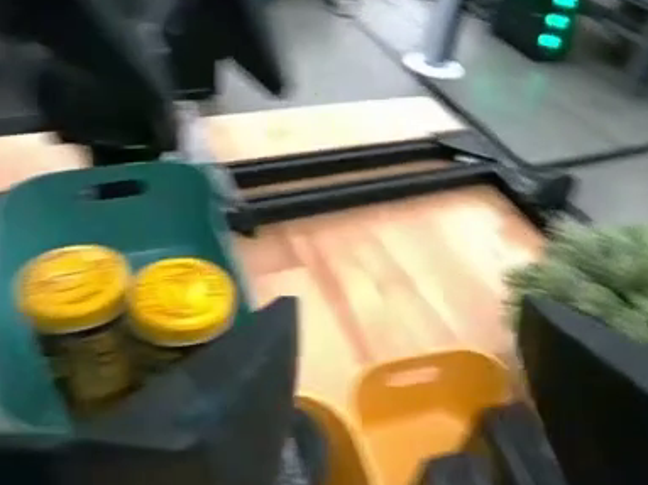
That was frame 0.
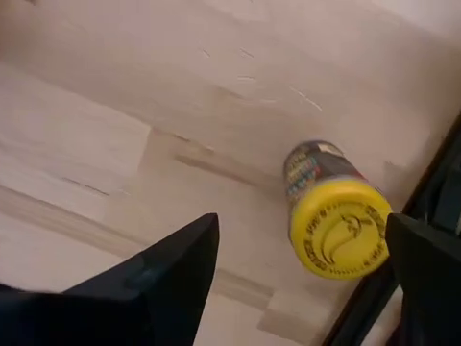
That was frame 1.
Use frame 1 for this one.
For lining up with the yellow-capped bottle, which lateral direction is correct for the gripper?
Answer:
right
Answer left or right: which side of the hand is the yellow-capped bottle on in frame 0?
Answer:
left
